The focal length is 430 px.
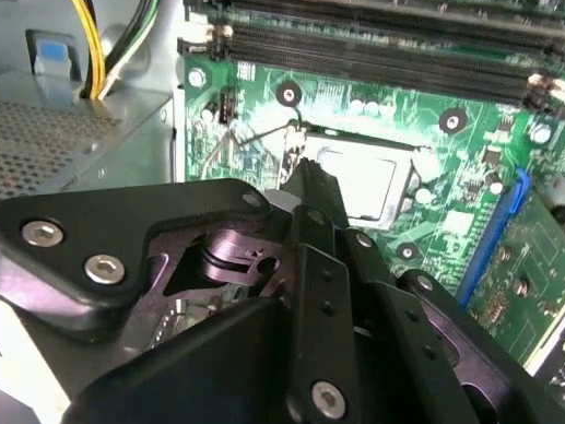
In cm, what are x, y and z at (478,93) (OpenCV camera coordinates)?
(8.3, -5.0, 18.2)

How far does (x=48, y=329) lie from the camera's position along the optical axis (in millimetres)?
69

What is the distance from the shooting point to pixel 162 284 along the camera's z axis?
10.0 centimetres

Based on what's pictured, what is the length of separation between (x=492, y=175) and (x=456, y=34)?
0.230ft

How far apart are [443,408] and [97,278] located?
2.42 inches

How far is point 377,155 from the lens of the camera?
0.669 feet

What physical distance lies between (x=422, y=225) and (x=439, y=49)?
0.290 feet

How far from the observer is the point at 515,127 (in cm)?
19.3

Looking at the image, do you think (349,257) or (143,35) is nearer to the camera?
(349,257)

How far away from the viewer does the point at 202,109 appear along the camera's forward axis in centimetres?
20.2

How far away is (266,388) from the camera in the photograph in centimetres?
7.0

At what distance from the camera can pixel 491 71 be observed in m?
0.179

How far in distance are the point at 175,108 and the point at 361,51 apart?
9.8 centimetres

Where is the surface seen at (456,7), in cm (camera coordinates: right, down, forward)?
(6.4, -7.6, 16.0)

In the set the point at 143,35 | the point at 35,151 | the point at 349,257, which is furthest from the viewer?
the point at 143,35

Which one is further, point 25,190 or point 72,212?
point 25,190

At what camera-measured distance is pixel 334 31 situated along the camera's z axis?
7.16 inches

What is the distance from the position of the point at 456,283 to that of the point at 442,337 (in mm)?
144

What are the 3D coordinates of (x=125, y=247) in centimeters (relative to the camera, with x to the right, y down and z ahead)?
(-2.9, 0.6, 7.8)

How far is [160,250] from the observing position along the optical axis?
0.305 feet

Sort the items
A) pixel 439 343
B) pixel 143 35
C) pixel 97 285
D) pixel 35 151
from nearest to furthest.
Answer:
1. pixel 97 285
2. pixel 439 343
3. pixel 35 151
4. pixel 143 35

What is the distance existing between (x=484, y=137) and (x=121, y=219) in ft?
0.562
